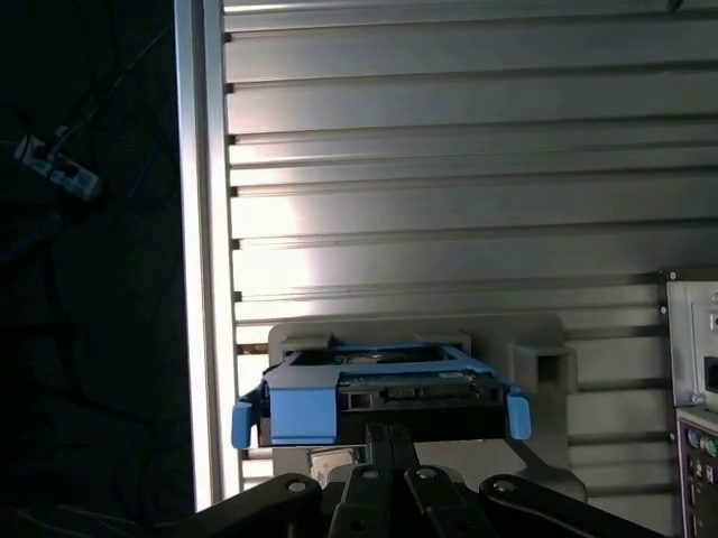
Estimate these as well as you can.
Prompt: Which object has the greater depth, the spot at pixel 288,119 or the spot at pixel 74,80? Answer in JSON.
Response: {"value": "spot at pixel 74,80"}

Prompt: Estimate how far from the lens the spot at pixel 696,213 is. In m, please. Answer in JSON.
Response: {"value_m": 0.334}

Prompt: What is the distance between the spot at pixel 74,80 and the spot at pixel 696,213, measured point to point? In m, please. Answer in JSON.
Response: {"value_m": 1.385}

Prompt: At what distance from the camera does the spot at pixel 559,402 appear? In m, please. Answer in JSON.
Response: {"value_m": 0.329}

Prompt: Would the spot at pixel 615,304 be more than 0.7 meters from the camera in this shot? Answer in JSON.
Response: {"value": false}

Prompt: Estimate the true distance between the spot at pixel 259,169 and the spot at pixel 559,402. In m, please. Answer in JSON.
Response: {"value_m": 0.285}

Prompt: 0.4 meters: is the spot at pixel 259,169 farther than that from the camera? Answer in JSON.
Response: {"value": false}

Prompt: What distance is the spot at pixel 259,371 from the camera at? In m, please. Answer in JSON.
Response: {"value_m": 0.334}

